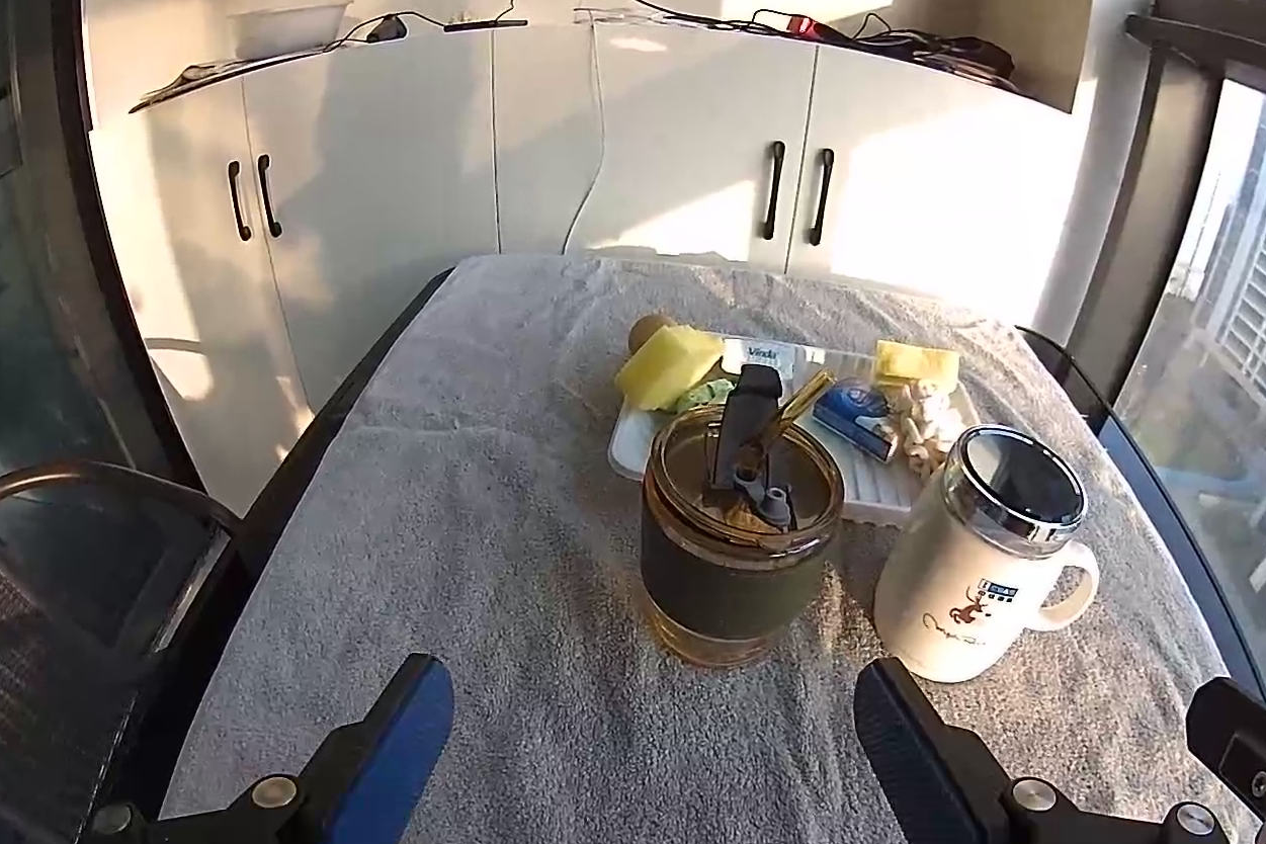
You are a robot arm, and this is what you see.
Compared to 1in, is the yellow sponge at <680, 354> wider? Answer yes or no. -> Yes.
